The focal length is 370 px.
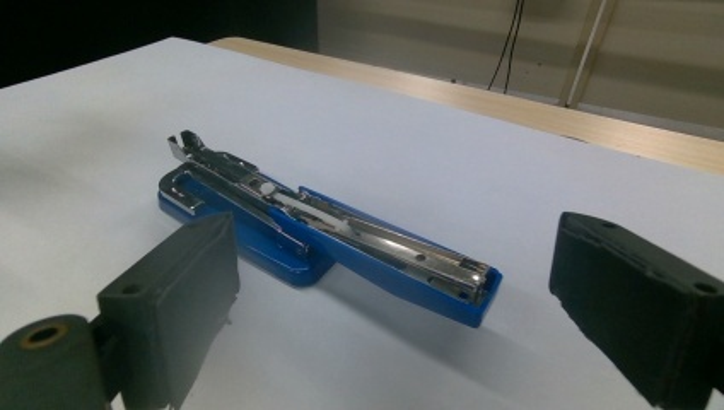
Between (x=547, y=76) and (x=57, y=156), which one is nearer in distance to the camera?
(x=57, y=156)

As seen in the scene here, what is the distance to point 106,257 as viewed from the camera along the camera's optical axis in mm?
211

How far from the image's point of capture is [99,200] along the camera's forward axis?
25.1 cm

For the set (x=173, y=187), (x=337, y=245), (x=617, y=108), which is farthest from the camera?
(x=617, y=108)

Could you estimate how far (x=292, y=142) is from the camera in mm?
302

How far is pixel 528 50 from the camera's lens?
1.259m

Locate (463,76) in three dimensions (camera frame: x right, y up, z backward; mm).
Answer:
(389, 488, -1409)

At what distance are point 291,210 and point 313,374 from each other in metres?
0.077

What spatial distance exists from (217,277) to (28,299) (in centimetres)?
17.9

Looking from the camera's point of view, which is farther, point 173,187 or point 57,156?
point 57,156

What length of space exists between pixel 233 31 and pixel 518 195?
97.8cm

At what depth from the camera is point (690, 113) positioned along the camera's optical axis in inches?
44.16

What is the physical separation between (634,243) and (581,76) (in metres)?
1.402

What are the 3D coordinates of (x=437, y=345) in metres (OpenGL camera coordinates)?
(0.034, -0.062, -0.163)

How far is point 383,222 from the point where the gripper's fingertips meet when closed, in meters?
0.064

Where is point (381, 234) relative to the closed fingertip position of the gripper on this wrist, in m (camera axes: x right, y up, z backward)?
(0.000, -0.007, -0.056)

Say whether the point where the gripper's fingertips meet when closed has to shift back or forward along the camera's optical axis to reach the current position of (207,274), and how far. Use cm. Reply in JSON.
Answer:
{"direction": "back", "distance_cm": 3.5}

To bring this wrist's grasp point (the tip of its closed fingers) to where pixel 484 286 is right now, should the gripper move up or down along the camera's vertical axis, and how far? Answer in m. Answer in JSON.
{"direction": "down", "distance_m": 0.026}

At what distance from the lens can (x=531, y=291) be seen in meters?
0.184

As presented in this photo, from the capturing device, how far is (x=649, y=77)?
1133mm

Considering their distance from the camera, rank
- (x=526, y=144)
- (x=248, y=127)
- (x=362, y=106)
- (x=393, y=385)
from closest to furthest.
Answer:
(x=393, y=385) < (x=526, y=144) < (x=248, y=127) < (x=362, y=106)

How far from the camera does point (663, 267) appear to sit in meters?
0.069

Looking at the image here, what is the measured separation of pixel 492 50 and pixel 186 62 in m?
1.144

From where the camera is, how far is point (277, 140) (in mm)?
304

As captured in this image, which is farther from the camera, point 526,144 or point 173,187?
point 526,144

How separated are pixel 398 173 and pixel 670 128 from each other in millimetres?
1325

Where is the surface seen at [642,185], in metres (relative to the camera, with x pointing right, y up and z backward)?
(0.186, 0.013, -0.244)
